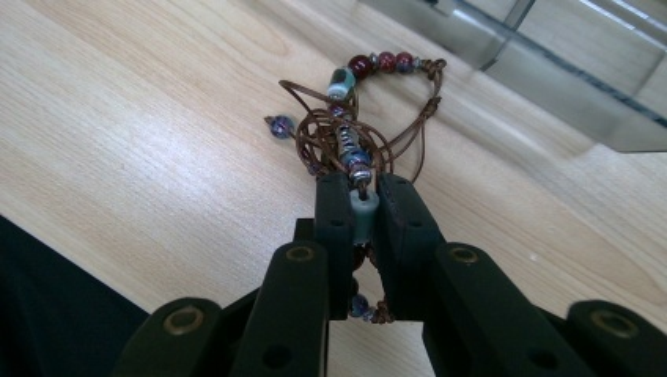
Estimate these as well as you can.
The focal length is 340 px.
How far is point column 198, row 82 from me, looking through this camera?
15.0 centimetres
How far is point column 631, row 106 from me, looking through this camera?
9.5 centimetres
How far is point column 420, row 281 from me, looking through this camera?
7.9 centimetres
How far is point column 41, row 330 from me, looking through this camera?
19.7 centimetres
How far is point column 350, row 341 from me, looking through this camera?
15.2 centimetres
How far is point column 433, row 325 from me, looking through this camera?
7.2 centimetres
